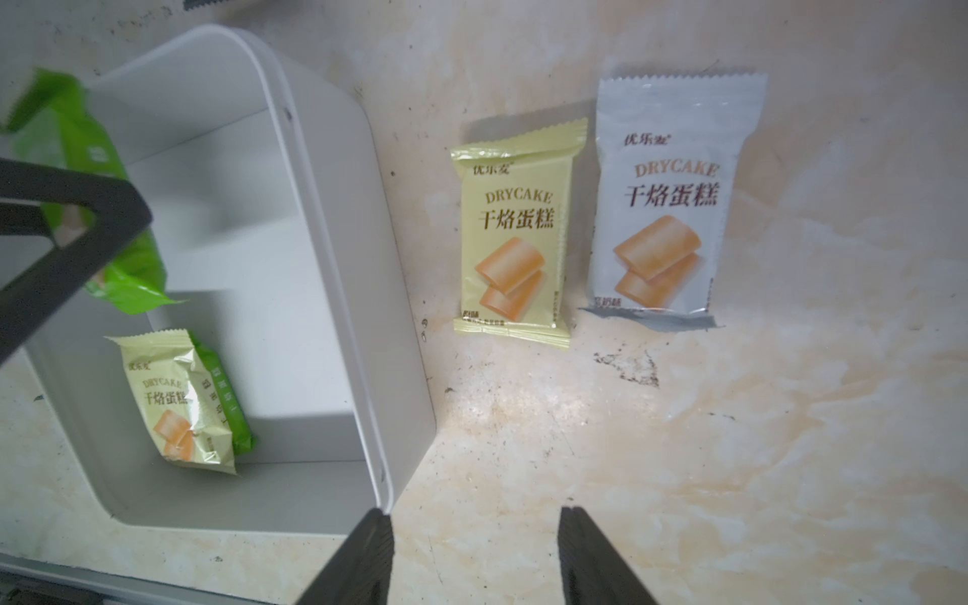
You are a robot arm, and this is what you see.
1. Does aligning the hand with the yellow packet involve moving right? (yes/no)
no
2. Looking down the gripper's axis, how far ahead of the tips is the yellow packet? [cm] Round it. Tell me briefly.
About 8 cm, forward only.
